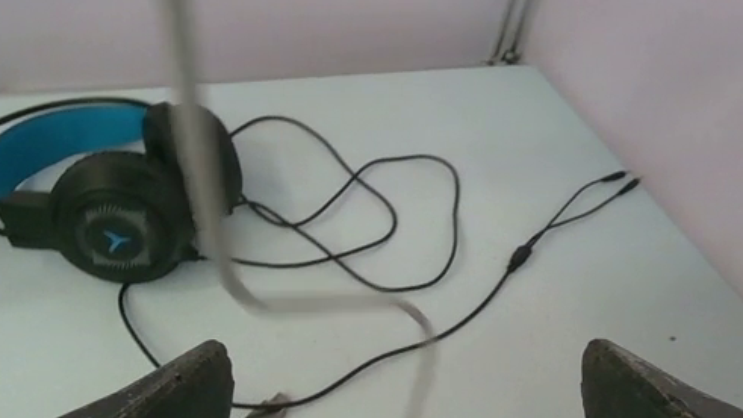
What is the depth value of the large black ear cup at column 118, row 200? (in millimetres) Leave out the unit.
441
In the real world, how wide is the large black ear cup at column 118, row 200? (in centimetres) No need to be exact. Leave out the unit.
9
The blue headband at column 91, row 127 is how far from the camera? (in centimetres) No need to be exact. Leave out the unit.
58
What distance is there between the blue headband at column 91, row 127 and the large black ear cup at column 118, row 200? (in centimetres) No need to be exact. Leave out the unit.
18
